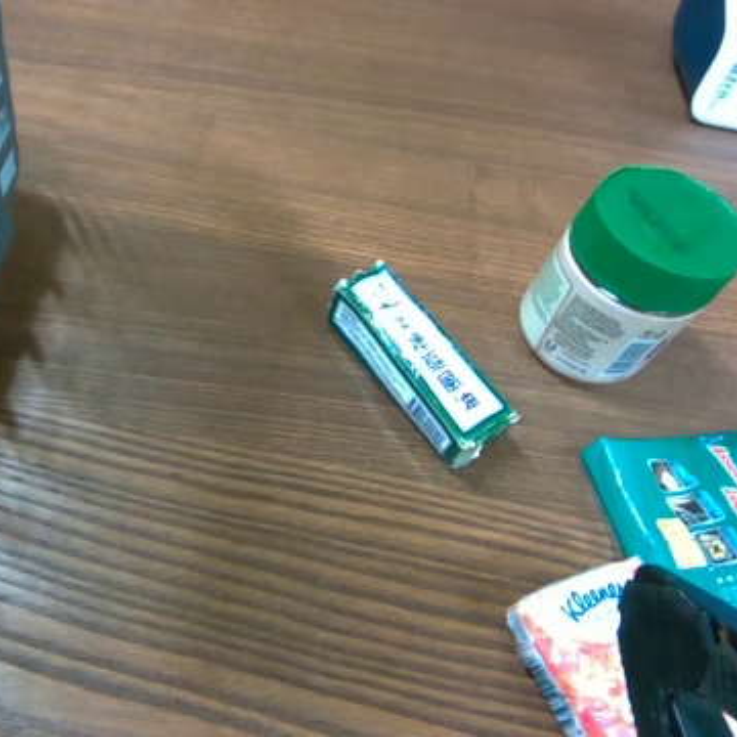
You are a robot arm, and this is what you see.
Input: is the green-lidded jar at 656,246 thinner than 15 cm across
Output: yes
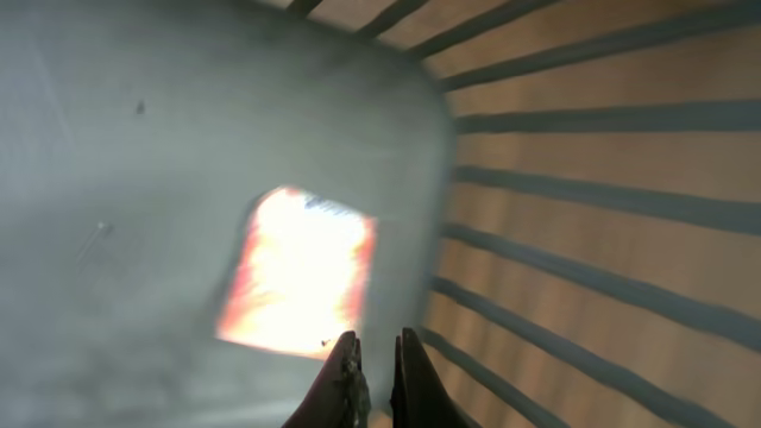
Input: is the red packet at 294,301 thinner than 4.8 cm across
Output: no
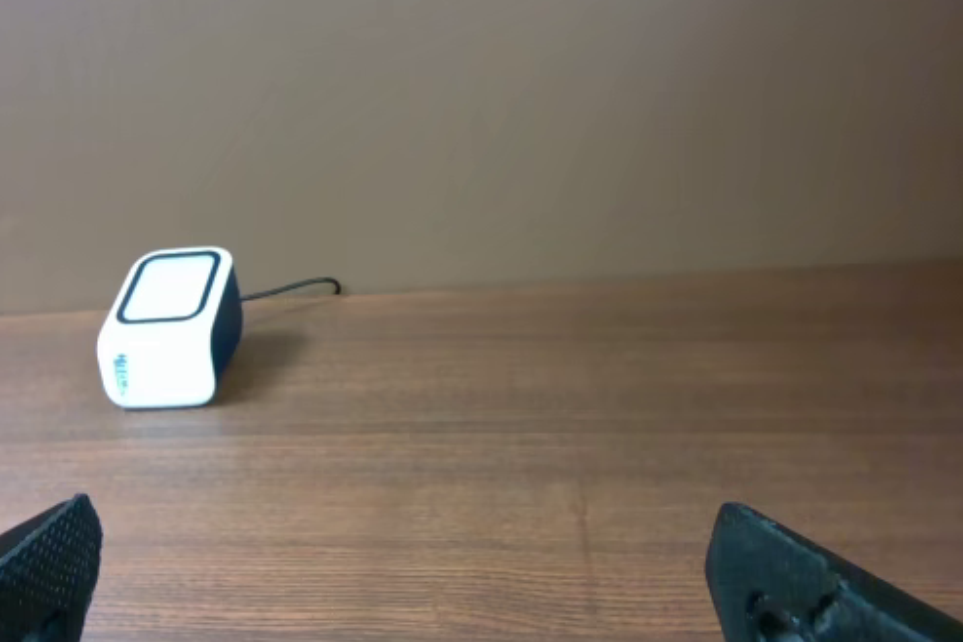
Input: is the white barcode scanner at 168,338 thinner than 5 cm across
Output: no
